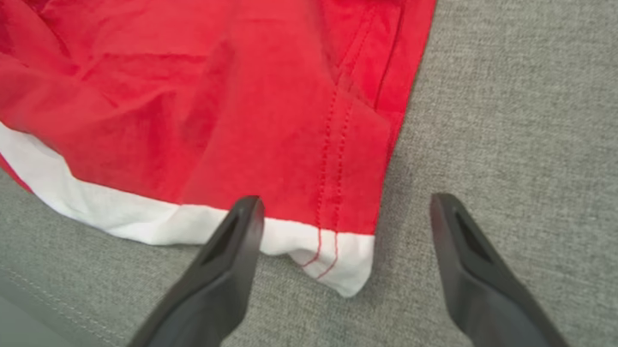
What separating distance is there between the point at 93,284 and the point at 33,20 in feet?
0.52

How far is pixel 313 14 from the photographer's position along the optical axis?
0.15 metres

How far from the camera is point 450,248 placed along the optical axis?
3.48 inches

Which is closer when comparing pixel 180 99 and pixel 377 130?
pixel 377 130

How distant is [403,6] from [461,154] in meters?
0.07

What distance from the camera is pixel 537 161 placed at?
12.6 centimetres

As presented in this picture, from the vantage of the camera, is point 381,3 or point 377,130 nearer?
point 377,130

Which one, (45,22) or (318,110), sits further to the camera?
(45,22)

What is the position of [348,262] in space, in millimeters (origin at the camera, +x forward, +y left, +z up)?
(119, -11, -25)

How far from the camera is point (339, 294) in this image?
14.0 centimetres

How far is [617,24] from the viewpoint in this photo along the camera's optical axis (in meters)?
0.13

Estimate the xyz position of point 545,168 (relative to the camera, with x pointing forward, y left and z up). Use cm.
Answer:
(12.5, -7.2, 0.2)

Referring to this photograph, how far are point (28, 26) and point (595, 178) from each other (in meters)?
0.28

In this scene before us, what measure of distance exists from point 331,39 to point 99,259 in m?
0.14

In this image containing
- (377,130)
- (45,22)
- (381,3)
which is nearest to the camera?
(377,130)

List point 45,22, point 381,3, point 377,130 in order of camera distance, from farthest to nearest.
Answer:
point 45,22, point 381,3, point 377,130

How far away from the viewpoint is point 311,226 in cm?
12.2

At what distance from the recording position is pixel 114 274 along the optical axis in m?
0.19

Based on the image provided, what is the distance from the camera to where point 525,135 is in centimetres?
13.1

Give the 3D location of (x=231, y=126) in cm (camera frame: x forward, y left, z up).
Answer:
(14.0, 2.5, 1.6)

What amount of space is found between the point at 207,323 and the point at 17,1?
26.1 centimetres

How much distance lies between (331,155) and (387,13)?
0.07m

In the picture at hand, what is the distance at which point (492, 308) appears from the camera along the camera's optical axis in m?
0.07
